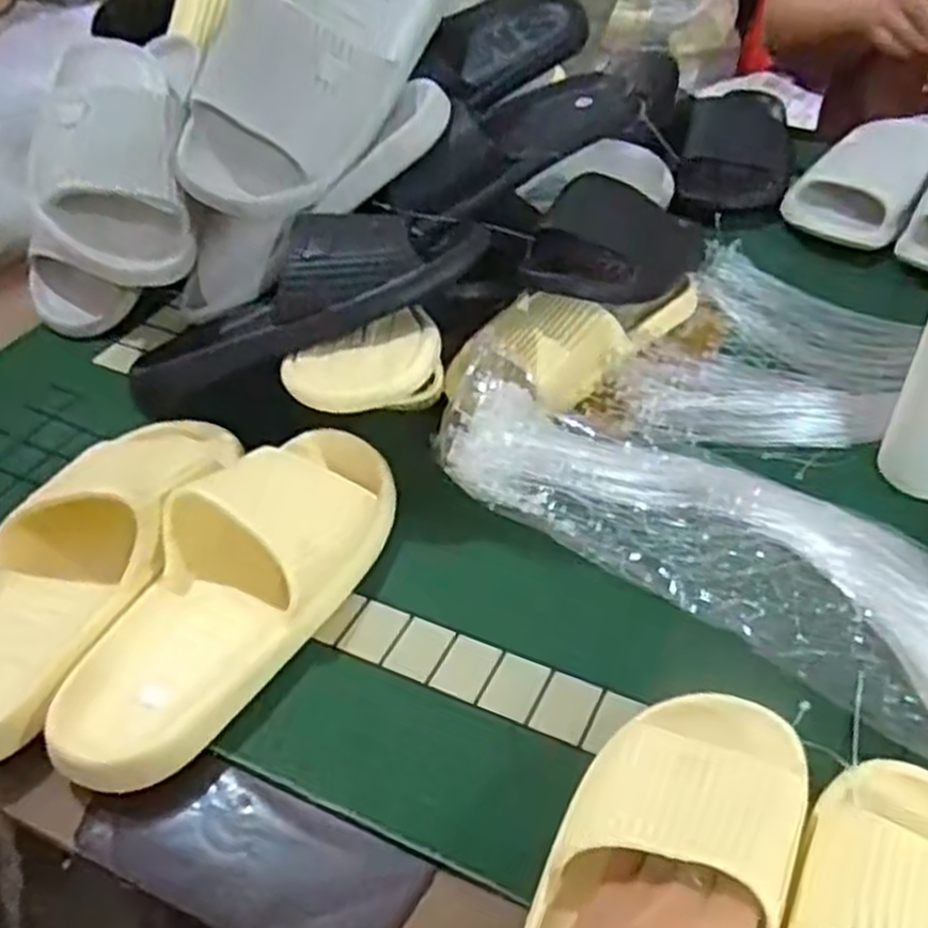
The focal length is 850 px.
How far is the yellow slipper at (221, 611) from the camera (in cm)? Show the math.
Opposite edges: (362, 438), (53, 766)
Actual span parallel to the image plane: about 26.2 cm
Apparent span = sqrt((362 - 53)^2 + (766 - 438)^2) = 451 px
Distance = focal length * actual span / apparent span = 850 * 26.2 / 451 = 49.4 cm
